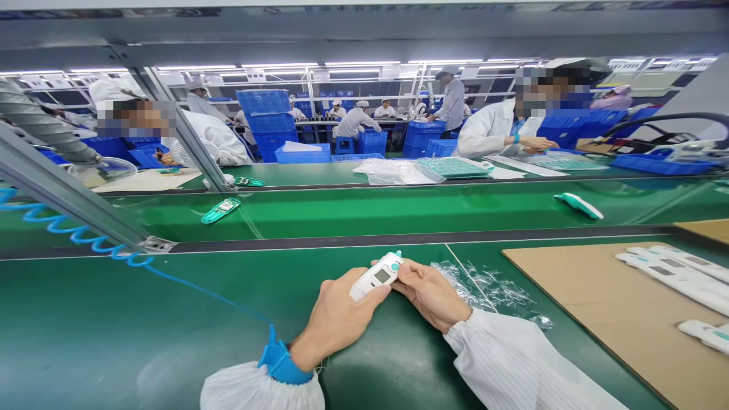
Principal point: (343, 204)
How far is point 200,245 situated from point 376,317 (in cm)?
43.5

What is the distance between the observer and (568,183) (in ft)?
3.48

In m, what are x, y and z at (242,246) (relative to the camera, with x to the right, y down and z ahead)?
(-0.235, 0.130, 0.410)

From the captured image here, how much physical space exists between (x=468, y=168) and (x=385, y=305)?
767 mm

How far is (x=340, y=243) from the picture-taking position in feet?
1.34

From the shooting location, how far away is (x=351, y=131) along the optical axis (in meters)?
2.92

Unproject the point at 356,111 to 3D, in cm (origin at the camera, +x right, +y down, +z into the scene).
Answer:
(19.1, -185.7, 266.7)

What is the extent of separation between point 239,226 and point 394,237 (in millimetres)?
722

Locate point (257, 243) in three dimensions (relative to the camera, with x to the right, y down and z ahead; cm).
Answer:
(-20.5, 12.1, 41.8)

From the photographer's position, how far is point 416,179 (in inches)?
28.16

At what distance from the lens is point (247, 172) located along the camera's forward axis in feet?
3.19

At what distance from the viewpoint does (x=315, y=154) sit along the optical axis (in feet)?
5.17

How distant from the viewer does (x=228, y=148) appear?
0.86 metres

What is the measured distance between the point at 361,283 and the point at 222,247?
345mm

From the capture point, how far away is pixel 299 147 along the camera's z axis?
1.93m

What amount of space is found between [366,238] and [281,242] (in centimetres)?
20.1

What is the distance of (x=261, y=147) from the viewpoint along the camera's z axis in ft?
8.49
